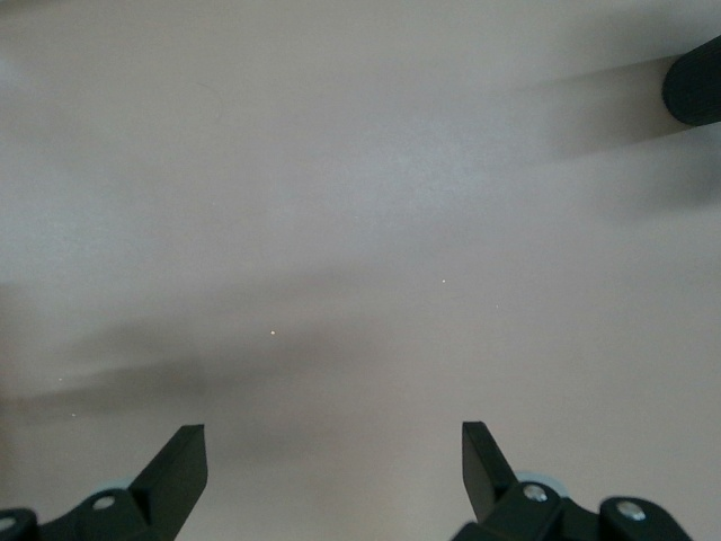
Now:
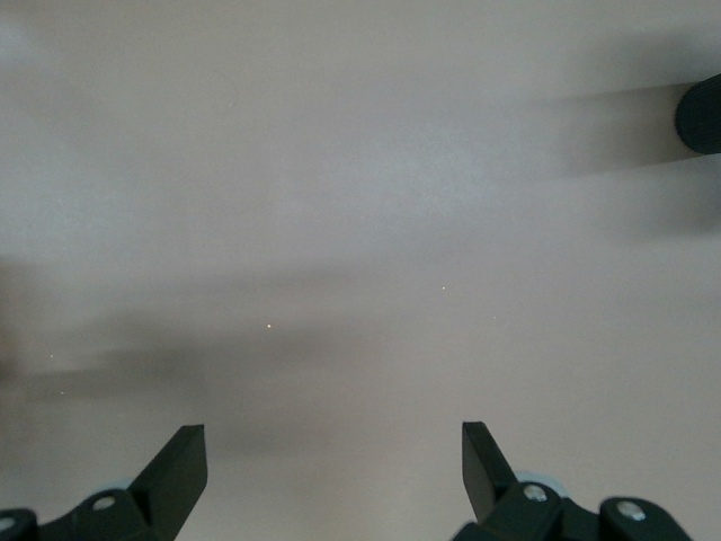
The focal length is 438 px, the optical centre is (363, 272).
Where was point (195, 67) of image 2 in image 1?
[179, 81]
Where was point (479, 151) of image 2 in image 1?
[468, 141]
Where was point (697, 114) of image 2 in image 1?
[685, 86]
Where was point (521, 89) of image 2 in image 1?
[505, 76]
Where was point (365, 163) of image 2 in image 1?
[355, 163]
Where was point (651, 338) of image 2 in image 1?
[657, 315]
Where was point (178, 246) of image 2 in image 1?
[176, 260]
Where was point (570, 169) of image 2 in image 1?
[561, 152]
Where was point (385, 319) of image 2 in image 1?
[388, 317]
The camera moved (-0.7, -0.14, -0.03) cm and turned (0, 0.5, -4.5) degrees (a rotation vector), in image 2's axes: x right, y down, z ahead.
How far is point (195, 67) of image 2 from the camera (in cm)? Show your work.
Same point in image 1: (179, 81)
Lens distortion: small
Without the rotation = (179, 81) rotated by (0, -0.5, 4.5) degrees = (190, 66)
Disparity in x = 190 - 195 = -5 px, too small to triangulate
Depth ~ 56.3 cm
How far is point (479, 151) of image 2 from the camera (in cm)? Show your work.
Same point in image 1: (468, 141)
Lens distortion: small
Without the rotation = (468, 141) rotated by (0, -0.5, 4.5) degrees = (474, 150)
Disparity in x = 474 - 479 = -5 px, too small to triangulate
Depth ~ 57.5 cm
